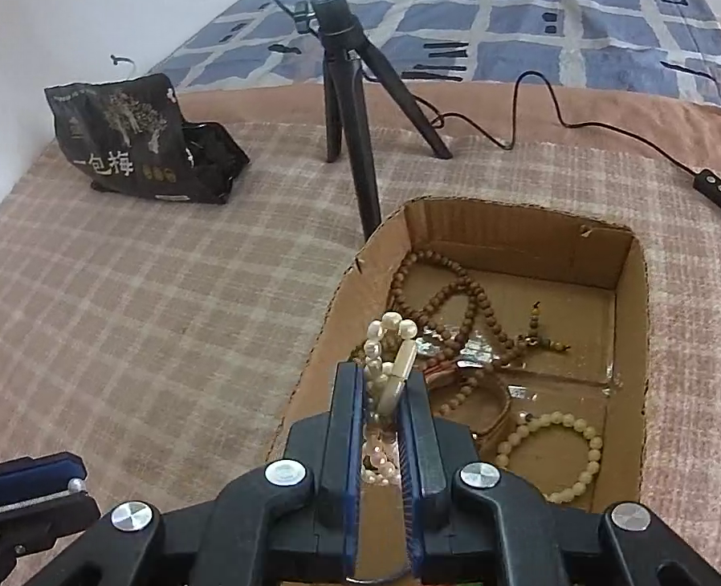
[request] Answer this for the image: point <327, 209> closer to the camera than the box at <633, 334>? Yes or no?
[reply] no
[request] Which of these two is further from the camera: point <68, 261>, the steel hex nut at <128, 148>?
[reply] not in the image
